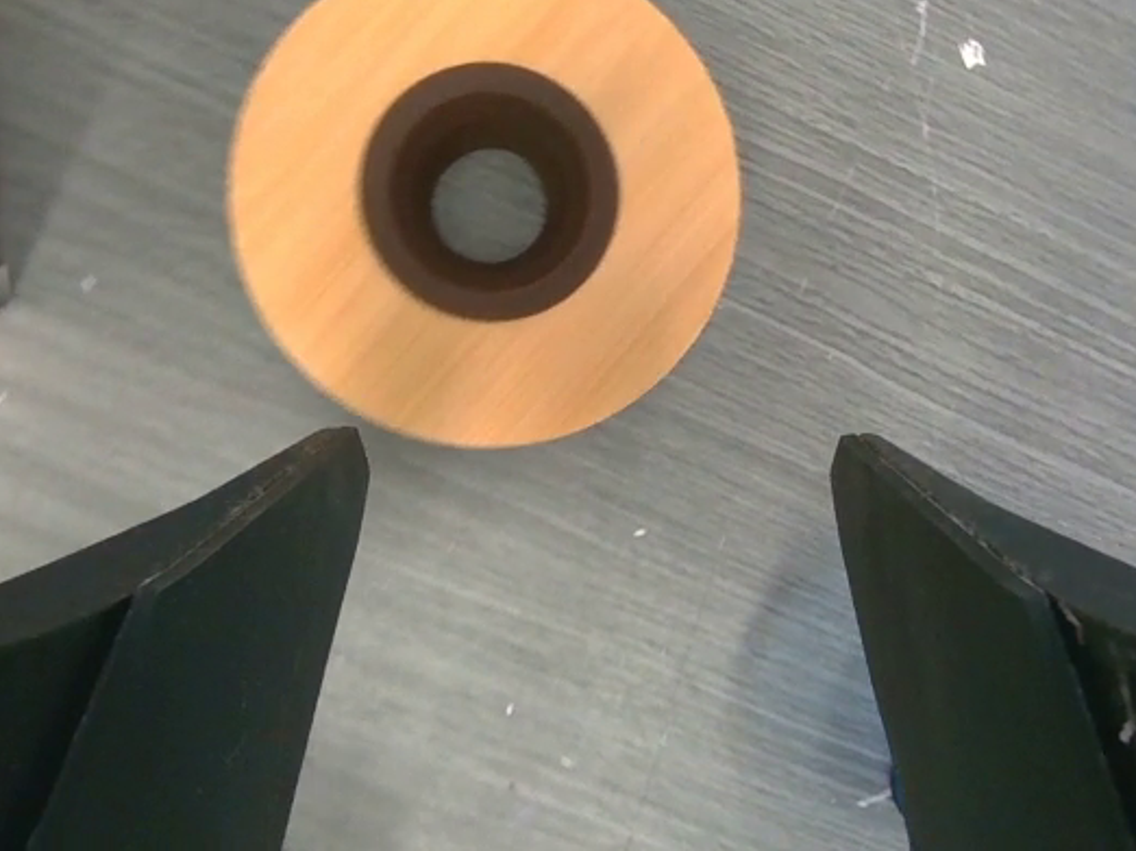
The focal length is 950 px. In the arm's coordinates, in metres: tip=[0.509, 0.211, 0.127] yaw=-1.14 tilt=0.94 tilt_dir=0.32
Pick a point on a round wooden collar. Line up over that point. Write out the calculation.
Round wooden collar: pixel (477, 46)
Where the gripper would land: (549, 435)
Error right in the image ≈ -0.017 m
Error up in the image ≈ 0.092 m
Image right, in the arm's axes = (cos(yaw), sin(yaw)) = (cos(-1.14), sin(-1.14)) = (0.418, -0.909)
Image up, in the arm's axes = (-sin(yaw), cos(yaw)) = (0.909, 0.418)
Move = error right · image right + error up · image up = -0.017 · (0.418, -0.909) + 0.092 · (0.909, 0.418) = (0.077, 0.054) m
New position = tip + move = (0.509, 0.211) + (0.077, 0.054) = (0.586, 0.265) m
Distance to move = √(0.077² + 0.054²) = 0.094 m
Lined up already (within 0.02 m)? 0.094 ≥ 0.02, so no
